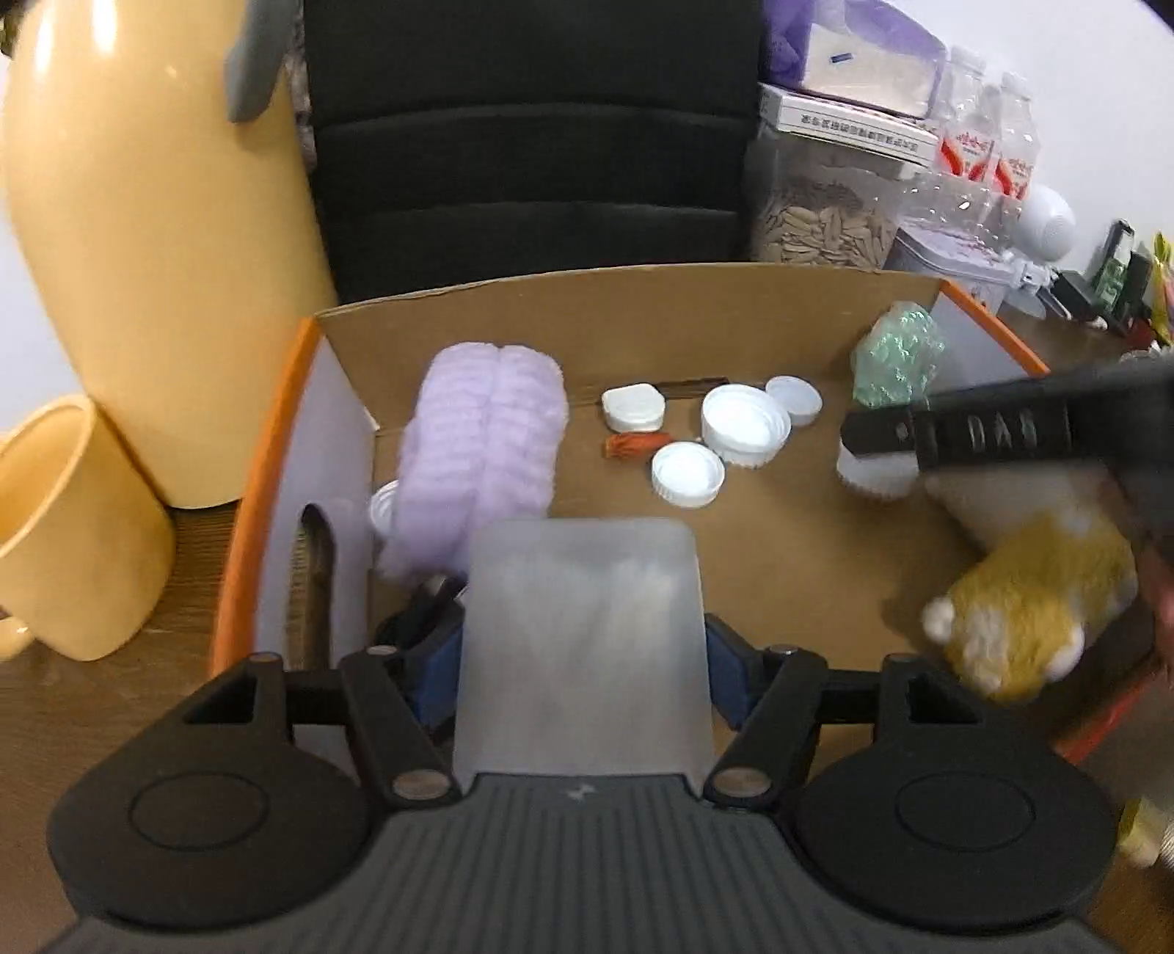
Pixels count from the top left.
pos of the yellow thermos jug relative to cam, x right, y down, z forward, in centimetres (-14.0, -8.9, 12.6)
